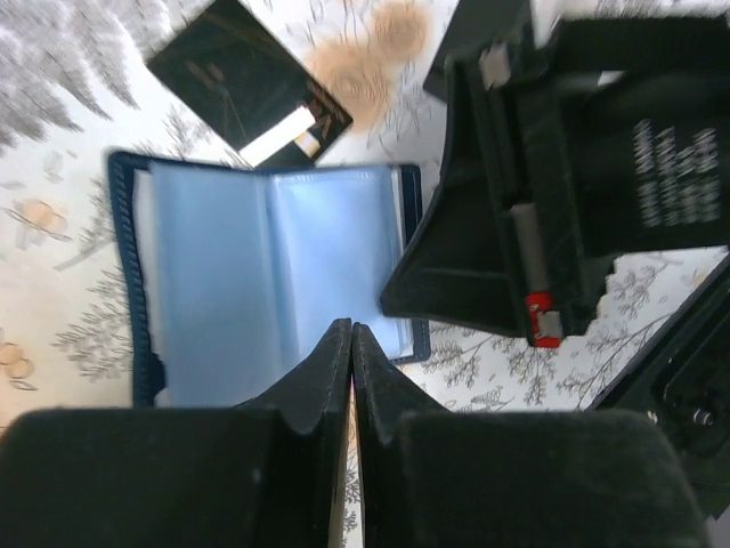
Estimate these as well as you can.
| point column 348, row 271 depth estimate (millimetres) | 223 |
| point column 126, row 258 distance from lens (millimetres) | 199 |
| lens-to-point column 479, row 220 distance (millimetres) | 168 |
